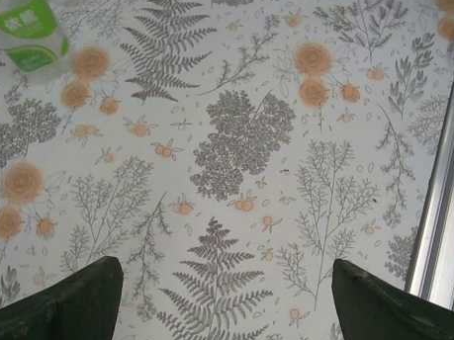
[request] How far is the bottle @ column 11, row 8 laterally from where the fingertips are? Give it in centimetres. Number only. Use signs: + is right.
[reply] -18.1
[request] How much more forward travel do the fingers need to be level with the bottle @ column 11, row 8? Give it in centimetres. Number only.
[reply] 25.7
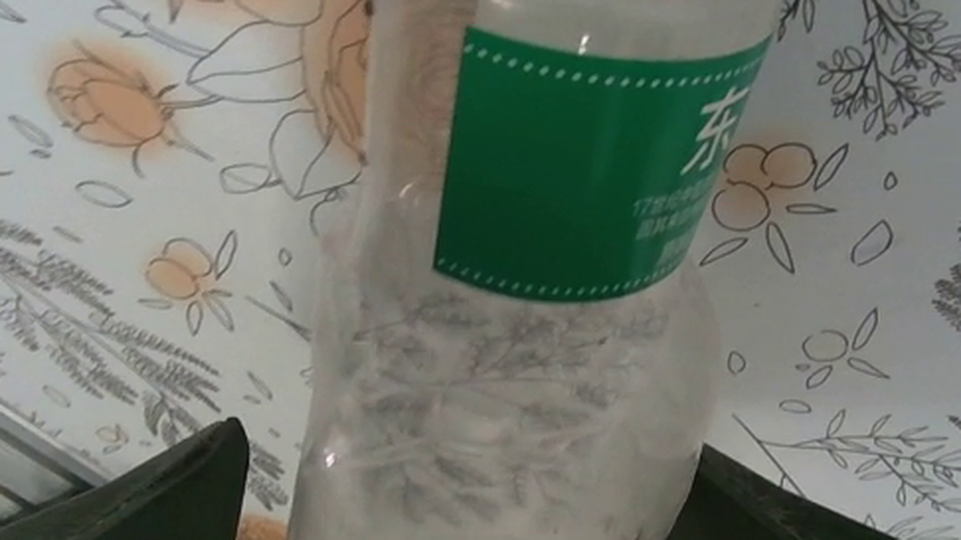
[request] How far is the bottle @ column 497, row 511 laterally from where the fingertips are? Give it in centimetres. Number only. Positive means right.
[reply] +0.8
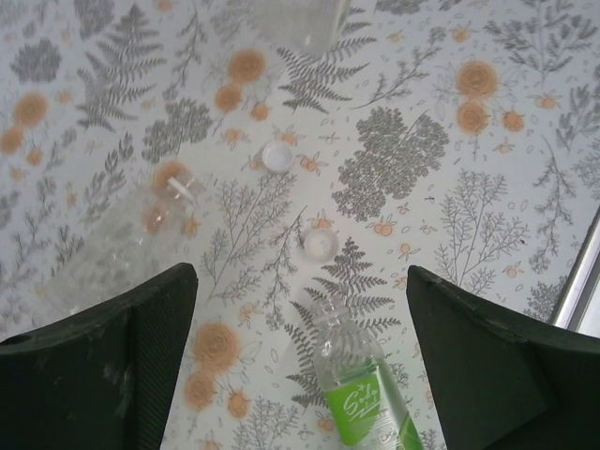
[request] How far is the bottle @ column 371, row 417 laterally from where the fingertips are? Give it in centimetres. Number only. Count right as positive.
[reply] +5.4
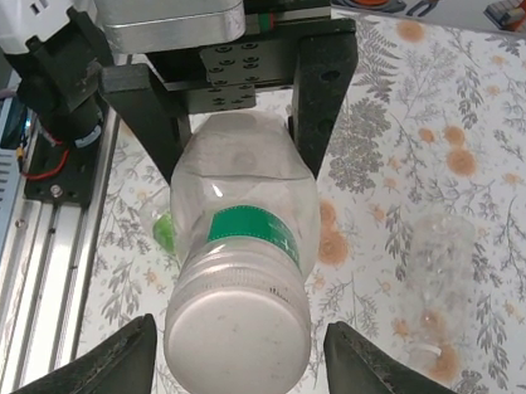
[request] How far is the label @ column 252, row 222 laterally from where the fingertips are? Give it in centimetres. Number only. Positive means right.
[reply] +0.4
